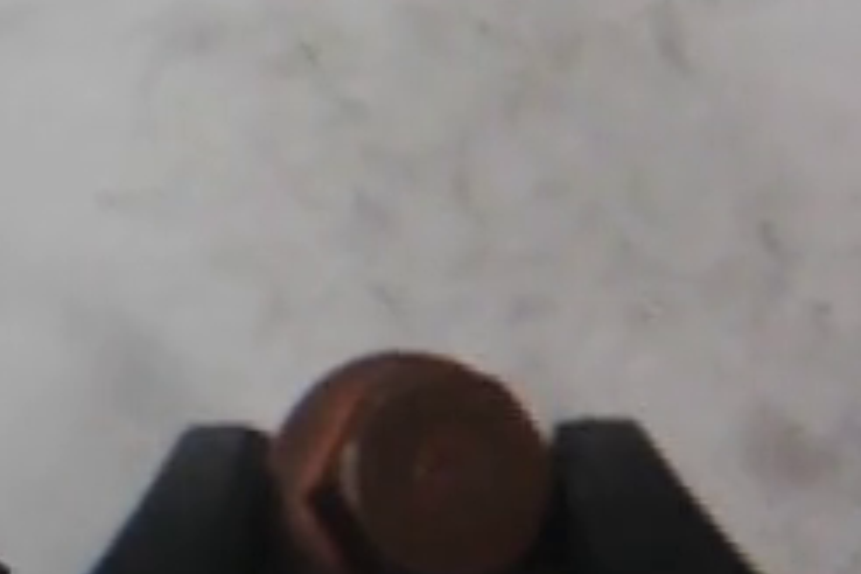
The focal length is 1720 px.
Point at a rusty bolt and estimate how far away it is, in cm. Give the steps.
Location: (411, 463)
Opposite edges: (281, 511), (547, 511)
Apparent size = 547 - 281 = 266 px
Actual size ≈ 1.7 cm
Distance from the camera = focal length · actual size / apparent size = 1720 · 1.7 / 266 = 11.0 cm
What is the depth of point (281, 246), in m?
0.388
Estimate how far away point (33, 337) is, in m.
0.386
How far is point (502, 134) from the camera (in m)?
0.393
